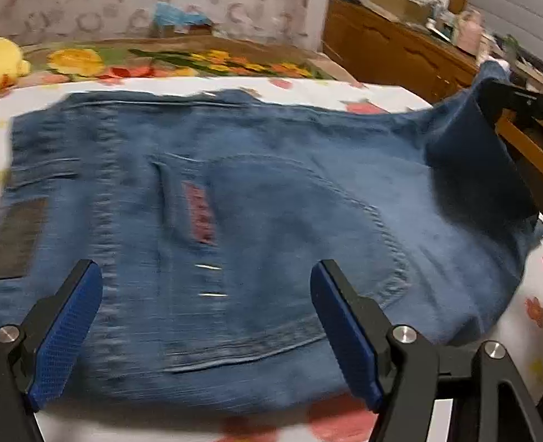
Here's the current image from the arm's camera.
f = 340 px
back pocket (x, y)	[303, 229]
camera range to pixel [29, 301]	5.3 inches
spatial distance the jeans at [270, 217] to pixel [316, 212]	1.3 inches
